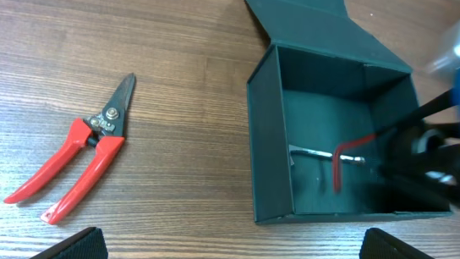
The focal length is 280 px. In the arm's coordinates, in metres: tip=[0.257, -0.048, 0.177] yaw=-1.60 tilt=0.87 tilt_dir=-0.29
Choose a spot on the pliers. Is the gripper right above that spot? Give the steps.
Pliers: at (96, 131)
Spot straight below the gripper: (174, 246)
Error right in the image: about -0.087 m
Error up in the image: about 0.105 m
Image right, in the arm's axes = (cos(yaw), sin(yaw)) = (cos(-1.60), sin(-1.60)) = (-0.029, -1.000)
Image up, in the arm's axes = (-sin(yaw), cos(yaw)) = (1.000, -0.029)
Move = error right * image right + error up * image up = -0.087 * (-0.029, -1.000) + 0.105 * (1.000, -0.029) = (0.108, 0.084) m
Target = tip + move = (0.257, -0.048) + (0.108, 0.084) = (0.365, 0.036) m
Distance to move = sqrt(0.108^2 + 0.084^2) = 0.137 m
Lined up (within 0.02 m)? 0.137 >= 0.02, so no
